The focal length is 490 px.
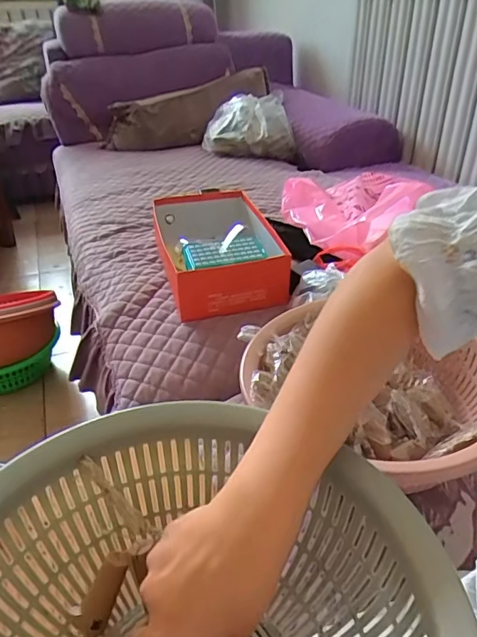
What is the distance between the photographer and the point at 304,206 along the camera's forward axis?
106.6 centimetres

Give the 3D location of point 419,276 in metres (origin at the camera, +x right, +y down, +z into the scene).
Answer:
(0.111, -0.026, 0.303)

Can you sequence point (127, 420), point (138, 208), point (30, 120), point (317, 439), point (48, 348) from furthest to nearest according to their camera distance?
point (30, 120) → point (48, 348) → point (138, 208) → point (127, 420) → point (317, 439)

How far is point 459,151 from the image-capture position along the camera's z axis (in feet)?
4.45

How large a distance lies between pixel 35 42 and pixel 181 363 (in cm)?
229.2

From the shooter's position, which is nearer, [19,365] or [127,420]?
[127,420]

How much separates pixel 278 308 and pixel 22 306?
792mm

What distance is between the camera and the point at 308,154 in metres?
1.49

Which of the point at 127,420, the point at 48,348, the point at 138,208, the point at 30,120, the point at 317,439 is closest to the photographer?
the point at 317,439

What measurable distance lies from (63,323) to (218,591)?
1.60 metres

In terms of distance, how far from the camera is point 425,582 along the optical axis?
0.27 metres

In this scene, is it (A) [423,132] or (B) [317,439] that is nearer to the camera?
(B) [317,439]

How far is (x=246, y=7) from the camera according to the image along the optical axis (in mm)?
1670

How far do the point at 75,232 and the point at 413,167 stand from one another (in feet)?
3.34

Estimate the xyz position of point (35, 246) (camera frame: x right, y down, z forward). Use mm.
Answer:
(-864, -305, 2102)

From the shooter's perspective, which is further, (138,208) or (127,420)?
(138,208)

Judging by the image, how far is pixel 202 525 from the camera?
27.8 cm

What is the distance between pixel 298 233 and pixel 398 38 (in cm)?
78.2

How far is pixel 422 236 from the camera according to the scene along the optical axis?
307 mm

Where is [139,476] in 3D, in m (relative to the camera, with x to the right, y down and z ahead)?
(-0.073, 0.116, 0.362)

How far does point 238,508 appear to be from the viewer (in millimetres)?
272

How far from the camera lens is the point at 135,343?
2.602ft

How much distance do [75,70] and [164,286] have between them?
3.810 feet
